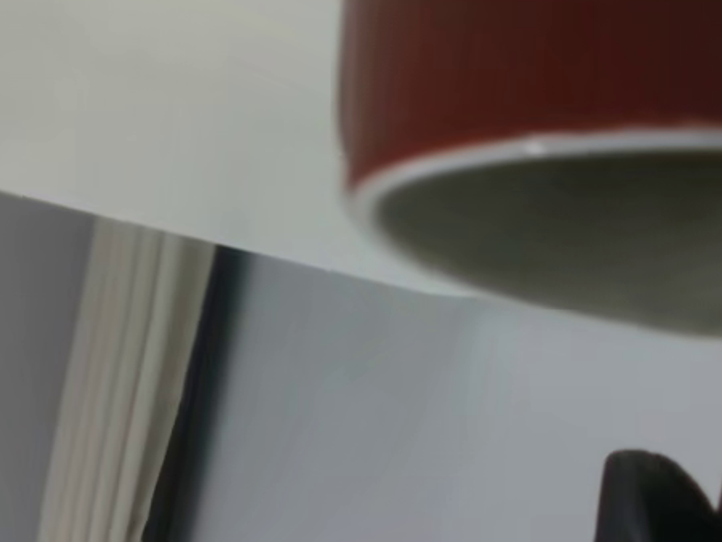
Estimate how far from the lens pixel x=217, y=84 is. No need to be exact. About 0.36 meters.
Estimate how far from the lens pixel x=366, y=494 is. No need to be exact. About 0.76 meters.
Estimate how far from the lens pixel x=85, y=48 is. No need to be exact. About 0.35 meters.
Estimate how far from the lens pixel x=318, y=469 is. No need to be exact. About 0.84 meters.
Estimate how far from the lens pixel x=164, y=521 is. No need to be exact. About 1.09 meters.
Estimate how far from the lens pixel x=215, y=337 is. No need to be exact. About 1.09 meters.
